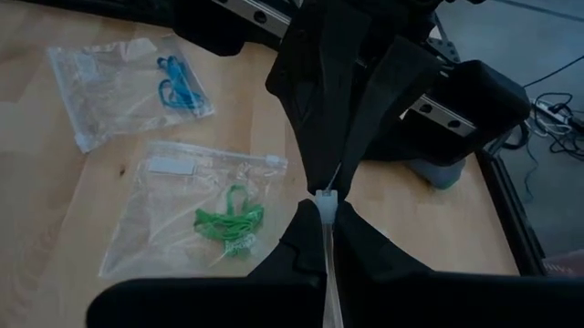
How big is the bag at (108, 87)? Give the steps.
True size ≈ 14.8 cm
Edge pixels: (64, 101), (187, 64)
Apparent size = √((187 - 64)² + (101 - 64)²) = 128 px
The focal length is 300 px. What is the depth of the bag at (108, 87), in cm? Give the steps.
Distance from the camera = focal length · true size / apparent size = 300 · 14.8 / 128 = 34.7 cm
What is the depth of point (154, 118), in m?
0.349
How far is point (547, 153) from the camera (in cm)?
164.3
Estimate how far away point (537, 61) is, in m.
2.125
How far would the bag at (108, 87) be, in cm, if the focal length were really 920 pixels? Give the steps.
Distance from the camera = focal length · true size / apparent size = 920 · 14.8 / 128 = 106.4 cm
